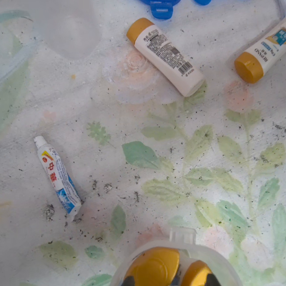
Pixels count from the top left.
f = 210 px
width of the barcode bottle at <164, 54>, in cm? Roughly 4cm
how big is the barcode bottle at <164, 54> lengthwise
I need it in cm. Roughly 12cm
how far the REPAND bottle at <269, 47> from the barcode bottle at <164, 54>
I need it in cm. Roughly 15cm
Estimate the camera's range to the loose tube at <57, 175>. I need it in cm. Roughly 24cm
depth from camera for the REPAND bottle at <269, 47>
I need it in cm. Roughly 29cm
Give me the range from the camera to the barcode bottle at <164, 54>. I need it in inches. Roughly 11in
